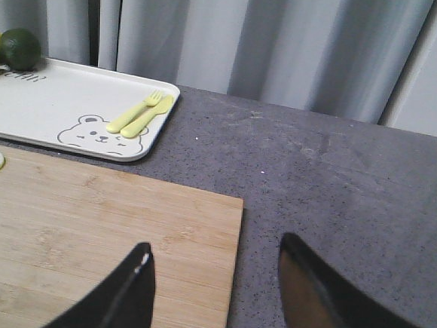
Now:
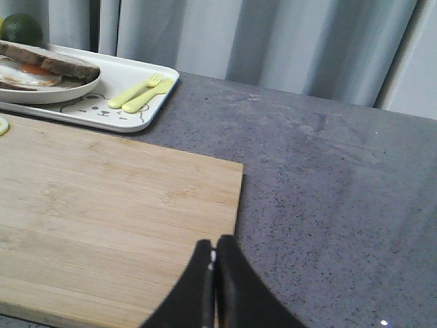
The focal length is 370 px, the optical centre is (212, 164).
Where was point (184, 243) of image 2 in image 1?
[180, 299]
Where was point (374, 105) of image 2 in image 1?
[379, 121]
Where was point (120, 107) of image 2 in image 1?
[119, 132]
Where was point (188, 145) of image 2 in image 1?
[188, 175]
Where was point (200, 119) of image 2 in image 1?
[201, 143]
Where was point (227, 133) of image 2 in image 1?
[227, 159]
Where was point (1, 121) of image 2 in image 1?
out of view
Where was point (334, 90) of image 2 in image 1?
[338, 105]
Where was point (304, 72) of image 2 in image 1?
[307, 87]
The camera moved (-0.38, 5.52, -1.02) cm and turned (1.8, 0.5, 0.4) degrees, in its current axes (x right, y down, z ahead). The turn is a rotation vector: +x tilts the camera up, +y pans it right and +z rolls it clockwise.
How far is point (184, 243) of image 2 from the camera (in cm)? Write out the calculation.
Match in image 1: (180, 299)
Lens distortion: small
Corrected for the turn = (180, 299) rotated by (-1.8, -0.5, -0.4) degrees = (177, 313)
Parallax in y = 313 - 243 = 70 px
Pixels from centre = 313 - 164 = 149 px
Depth = (focal length * move down - pixels from centre * move ahead) / parallax = (370 * 5.52 - 149 * (-1.02)) / 70 = (2042.4 - (-151.98)) / 70 = 2194.38 / 70 = 31.3 cm
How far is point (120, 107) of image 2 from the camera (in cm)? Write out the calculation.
Match in image 1: (119, 132)
Lens distortion: small
Corrected for the turn = (119, 132) rotated by (-1.8, -0.5, -0.4) degrees = (116, 144)
Parallax in y = 144 - 107 = 37 px
Pixels from centre = 144 - 164 = -20 px
Depth = (focal length * move down - pixels from centre * move ahead) / parallax = (370 * 5.52 - (-20) * (-1.02)) / 37 = (2042.4 - 20.4) / 37 = 2022 / 37 = 54.6 cm
